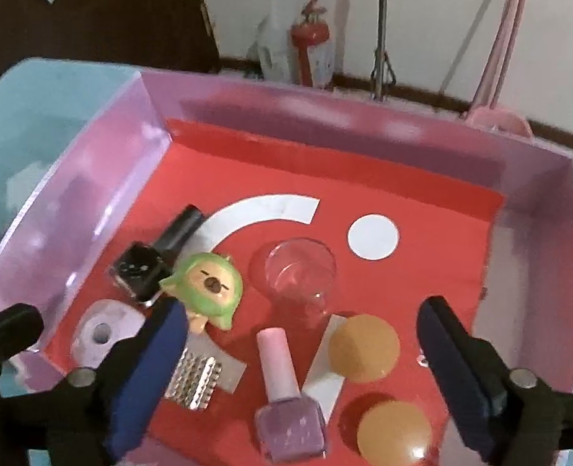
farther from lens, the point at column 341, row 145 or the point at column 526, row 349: point at column 341, row 145
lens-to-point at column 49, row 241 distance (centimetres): 22.8
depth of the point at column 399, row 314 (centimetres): 21.5
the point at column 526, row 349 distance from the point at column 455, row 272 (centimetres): 6.7
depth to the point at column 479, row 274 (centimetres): 21.4
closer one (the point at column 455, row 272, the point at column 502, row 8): point at column 455, row 272
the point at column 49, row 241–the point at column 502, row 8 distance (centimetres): 117.0
